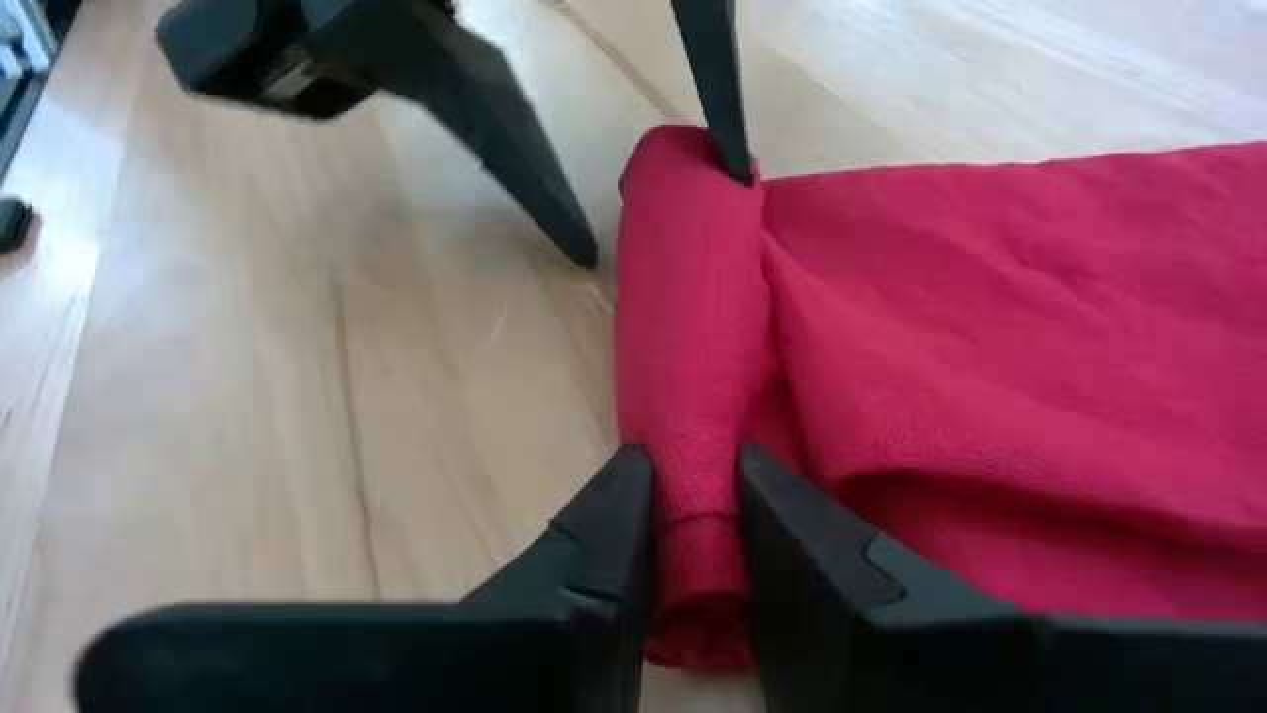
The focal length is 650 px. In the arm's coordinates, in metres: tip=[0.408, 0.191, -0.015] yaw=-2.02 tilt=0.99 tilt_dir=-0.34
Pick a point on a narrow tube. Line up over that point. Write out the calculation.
Narrow tube: at (683, 379)
Going straight down, the gripper lands at: (698, 466)
Gap right in the image ≈ -0.002 m
Gap up in the image ≈ 0.015 m
Image right, in the arm's axes = (cos(yaw), sin(yaw)) = (cos(-2.02), sin(-2.02)) = (-0.434, -0.901)
Image up, in the arm's axes = (-sin(yaw), cos(yaw)) = (0.901, -0.434)
Move = gap right * image right + gap up * image up = -0.002 * (-0.434, -0.901) + 0.015 * (0.901, -0.434) = (0.014, -0.005) m
Target = tip + move = (0.408, 0.191) + (0.014, -0.005) = (0.422, 0.186) m
Length of the move = sqrt(0.014^2 + (-0.005)^2) = 0.015 m
Lined up before the move (within 0.02 m)? 0.015 < 0.02, so yes
